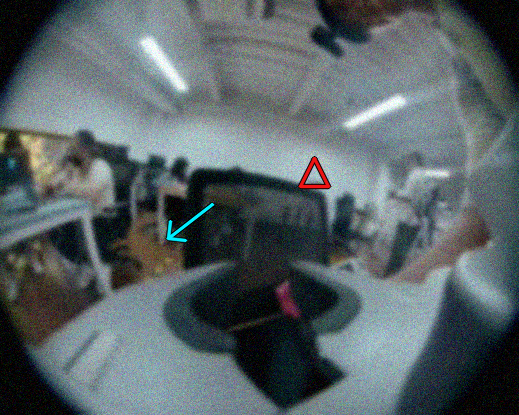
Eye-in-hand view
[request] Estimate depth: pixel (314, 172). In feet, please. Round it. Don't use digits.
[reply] nine feet
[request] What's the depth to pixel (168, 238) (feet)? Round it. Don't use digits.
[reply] five feet
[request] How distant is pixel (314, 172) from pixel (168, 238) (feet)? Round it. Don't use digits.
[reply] ten feet
